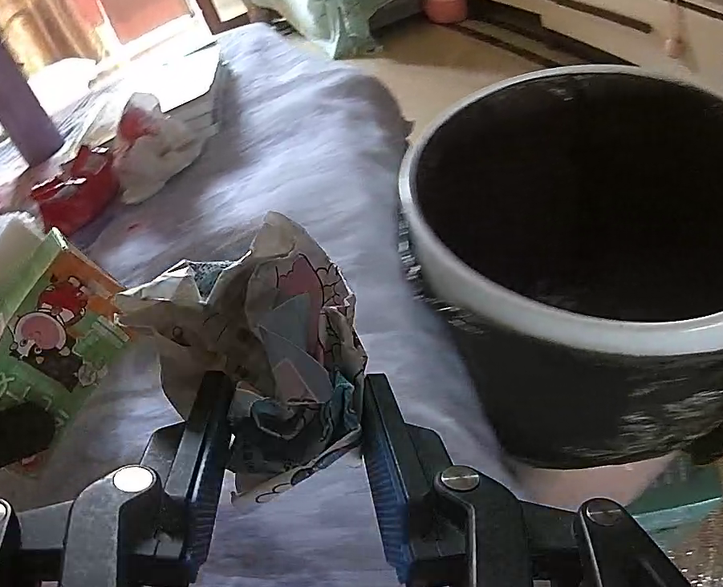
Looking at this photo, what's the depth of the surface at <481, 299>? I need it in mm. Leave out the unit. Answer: 162
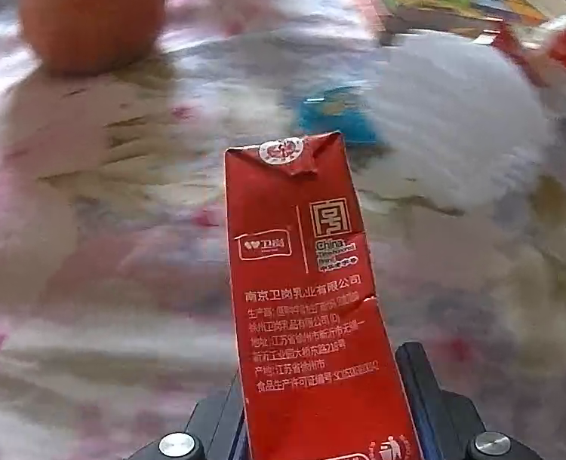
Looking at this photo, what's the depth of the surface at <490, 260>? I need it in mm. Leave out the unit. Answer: 165
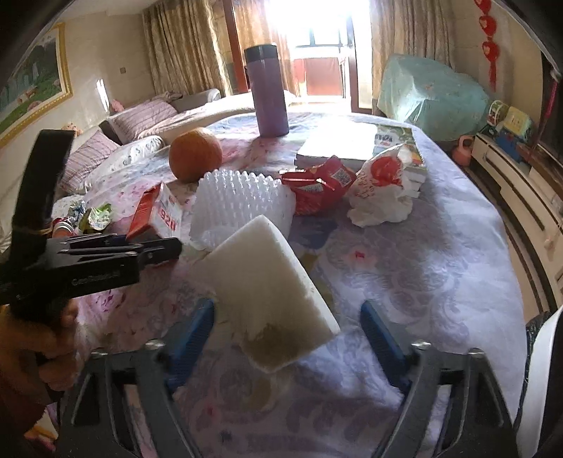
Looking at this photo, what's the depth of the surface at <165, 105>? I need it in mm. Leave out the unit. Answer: 1660
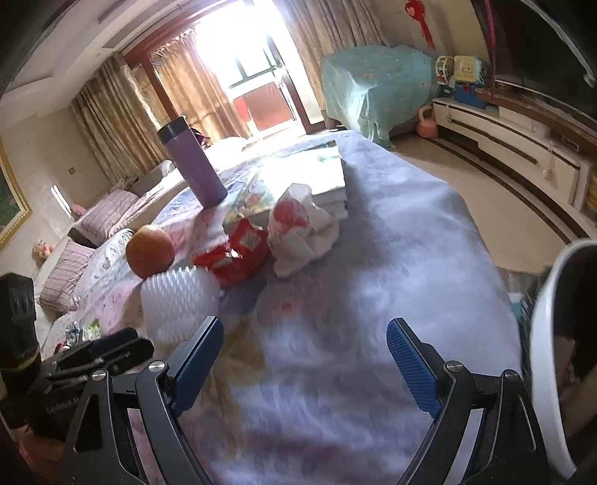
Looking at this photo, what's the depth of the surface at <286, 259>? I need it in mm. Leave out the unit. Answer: 209
